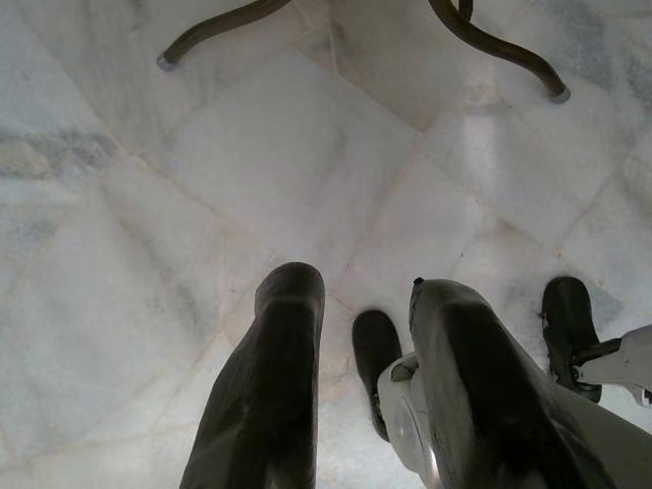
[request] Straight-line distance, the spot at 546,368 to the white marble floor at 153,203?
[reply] 25.5 inches
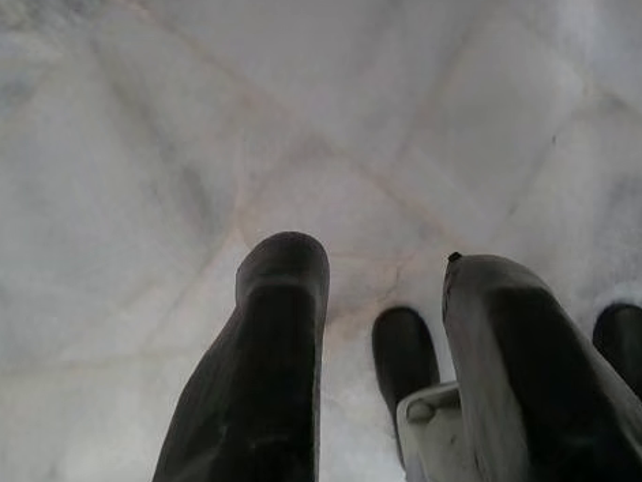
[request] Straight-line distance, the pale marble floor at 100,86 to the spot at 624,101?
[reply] 24.4 inches
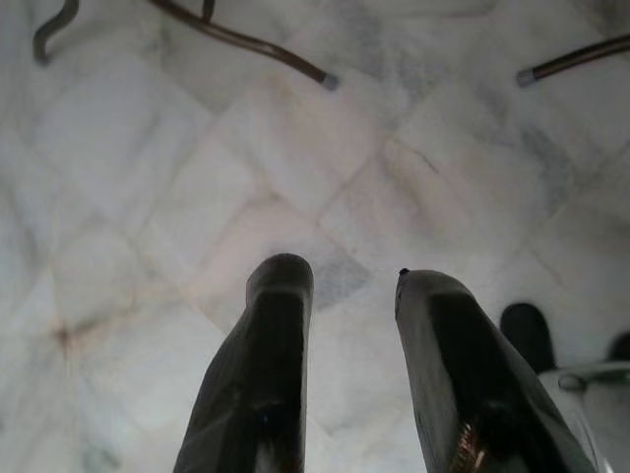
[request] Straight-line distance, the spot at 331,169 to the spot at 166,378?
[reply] 17.9 inches
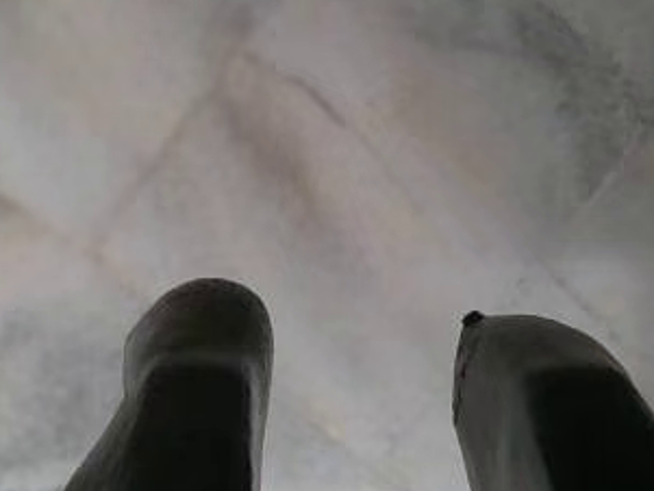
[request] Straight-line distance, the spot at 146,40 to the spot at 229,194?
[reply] 5.5 inches
